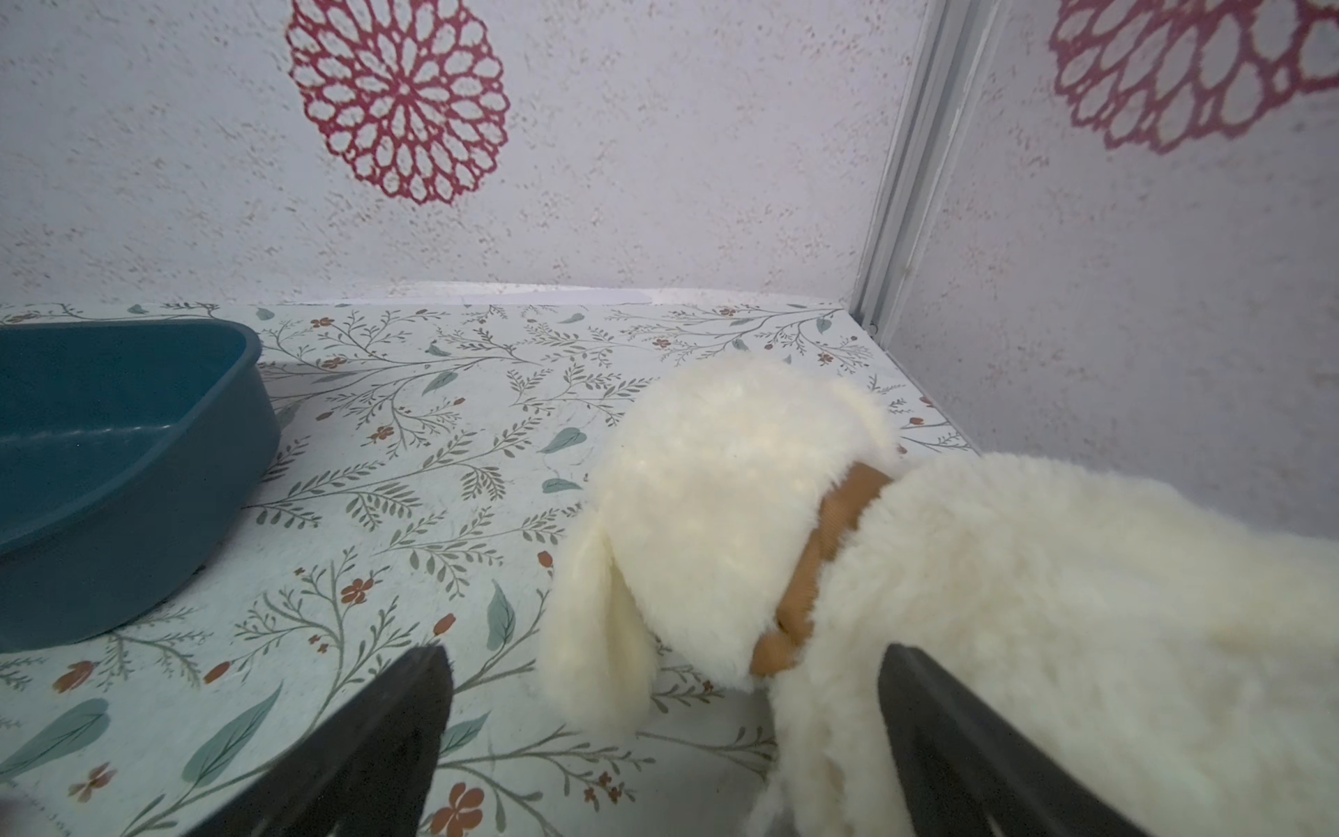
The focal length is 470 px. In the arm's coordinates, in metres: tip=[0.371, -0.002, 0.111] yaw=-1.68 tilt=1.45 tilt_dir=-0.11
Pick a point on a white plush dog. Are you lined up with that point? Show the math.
White plush dog: pixel (1137, 626)
Where the gripper would land if lowered straight down: below the picture
Error right in the picture ~ 0.100 m
Error up in the picture ~ 0.009 m
Picture right, in the arm's axes = (cos(yaw), sin(yaw)) = (cos(-1.68), sin(-1.68)) = (-0.109, -0.994)
Picture up, in the arm's axes = (-sin(yaw), cos(yaw)) = (0.994, -0.109)
Move = error right * picture right + error up * picture up = 0.100 * (-0.109, -0.994) + 0.009 * (0.994, -0.109) = (-0.002, -0.100) m
Target = tip + move = (0.371, -0.002) + (-0.002, -0.100) = (0.369, -0.102) m
Length of the move = sqrt((-0.002)**2 + (-0.100)**2) = 0.100 m
Lined up (within 0.02 m)? 0.100 >= 0.02, so no
